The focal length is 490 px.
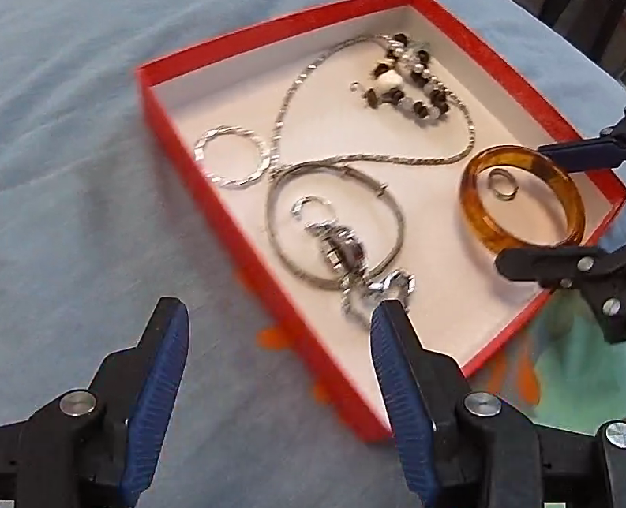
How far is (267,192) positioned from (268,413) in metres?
0.11

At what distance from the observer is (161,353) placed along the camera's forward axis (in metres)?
0.10

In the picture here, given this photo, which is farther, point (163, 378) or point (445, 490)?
point (163, 378)

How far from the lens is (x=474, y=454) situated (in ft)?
0.24

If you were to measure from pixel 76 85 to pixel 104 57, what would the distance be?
0.03 meters

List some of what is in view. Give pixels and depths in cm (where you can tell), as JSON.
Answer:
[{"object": "amber bangle", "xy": [521, 196]}, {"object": "red box", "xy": [182, 155], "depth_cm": 20.8}, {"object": "silver watch", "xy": [344, 260], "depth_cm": 22.8}]

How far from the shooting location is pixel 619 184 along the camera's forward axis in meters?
0.24

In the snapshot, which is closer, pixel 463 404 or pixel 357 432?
pixel 463 404

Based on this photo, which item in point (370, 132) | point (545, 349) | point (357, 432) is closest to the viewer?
point (357, 432)

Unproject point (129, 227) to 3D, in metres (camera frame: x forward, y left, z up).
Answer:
(0.214, 0.085, 0.011)

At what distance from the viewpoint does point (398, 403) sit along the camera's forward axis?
9.6 cm

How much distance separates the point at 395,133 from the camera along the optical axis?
27.7 centimetres

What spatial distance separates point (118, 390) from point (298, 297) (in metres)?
0.14

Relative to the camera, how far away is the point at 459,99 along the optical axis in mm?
301

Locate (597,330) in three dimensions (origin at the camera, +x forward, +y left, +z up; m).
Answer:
(0.237, -0.159, -0.047)

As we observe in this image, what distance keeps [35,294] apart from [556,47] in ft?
1.47

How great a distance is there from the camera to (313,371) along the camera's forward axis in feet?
0.65

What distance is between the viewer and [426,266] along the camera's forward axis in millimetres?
240
